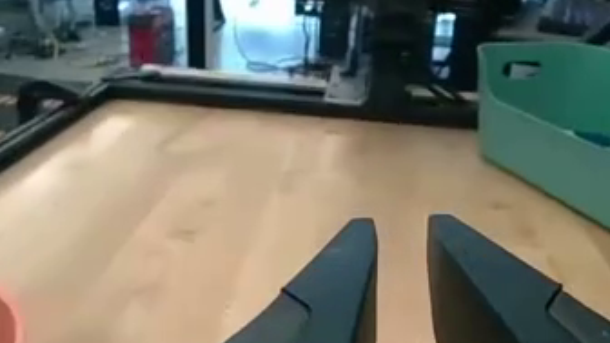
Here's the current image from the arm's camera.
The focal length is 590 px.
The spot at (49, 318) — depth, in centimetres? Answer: Its depth is about 37.6 cm.
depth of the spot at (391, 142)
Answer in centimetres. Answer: About 68.3 cm.
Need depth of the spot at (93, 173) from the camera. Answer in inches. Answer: About 22.4 in from the camera.
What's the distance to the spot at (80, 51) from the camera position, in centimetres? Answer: About 439.8 cm.
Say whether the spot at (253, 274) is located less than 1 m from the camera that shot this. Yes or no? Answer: Yes
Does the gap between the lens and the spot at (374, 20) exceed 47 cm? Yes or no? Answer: Yes
